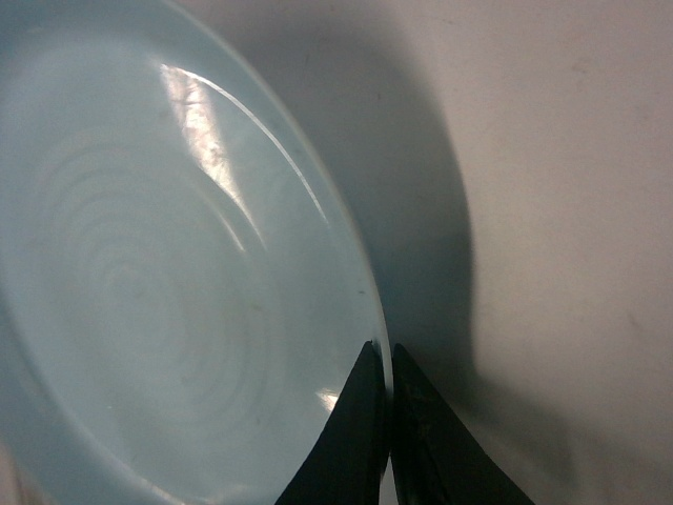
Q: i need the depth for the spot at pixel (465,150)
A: 82 millimeters.
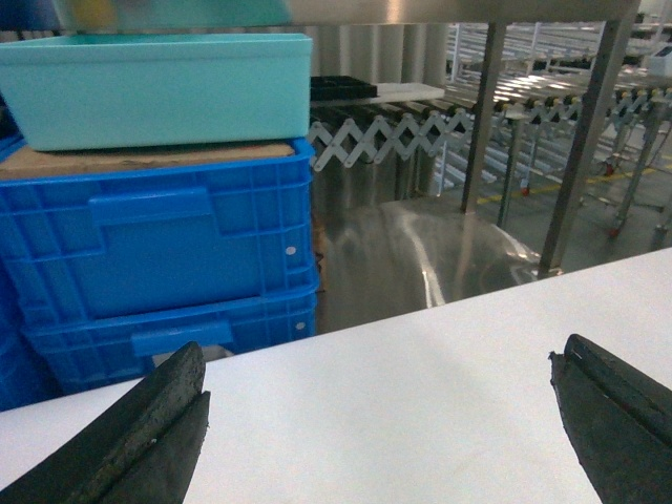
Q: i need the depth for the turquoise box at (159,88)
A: 405 millimeters.
